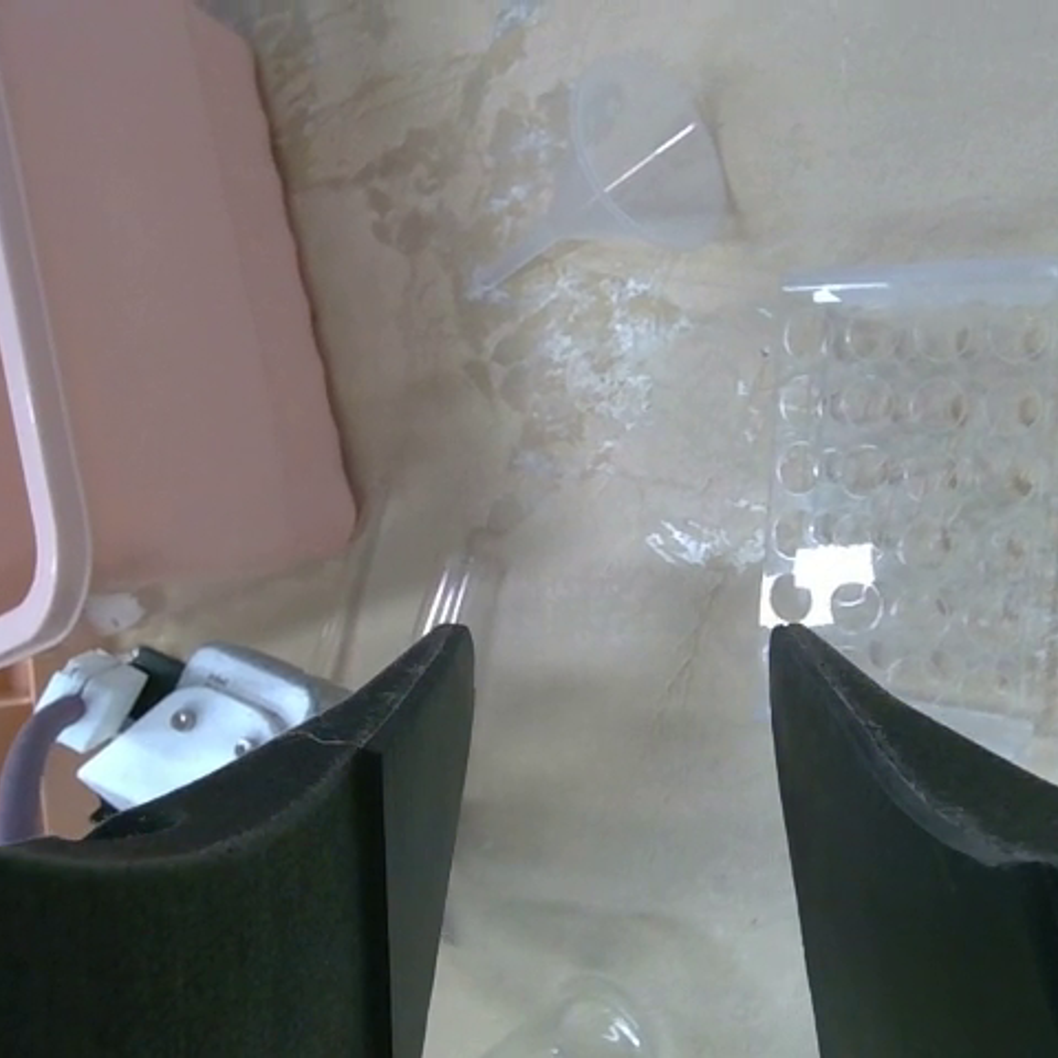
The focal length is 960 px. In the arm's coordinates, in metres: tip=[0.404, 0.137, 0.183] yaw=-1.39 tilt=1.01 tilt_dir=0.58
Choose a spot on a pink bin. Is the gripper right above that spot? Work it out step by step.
Pink bin: pixel (38, 413)
Where the gripper would land: (914, 593)
Offset right in the image ~ -0.215 m
Offset up in the image ~ 0.054 m
Image right, in the arm's axes = (cos(yaw), sin(yaw)) = (cos(-1.39), sin(-1.39)) = (0.180, -0.984)
Image up, in the arm's axes = (-sin(yaw), cos(yaw)) = (0.984, 0.180)
Move = offset right * image right + offset up * image up = -0.215 * (0.180, -0.984) + 0.054 * (0.984, 0.180) = (0.014, 0.221) m
Target = tip + move = (0.404, 0.137) + (0.014, 0.221) = (0.418, 0.358) m
Length of the move = sqrt(0.014**2 + 0.221**2) = 0.221 m
Lined up (within 0.02 m)? 0.221 >= 0.02, so no
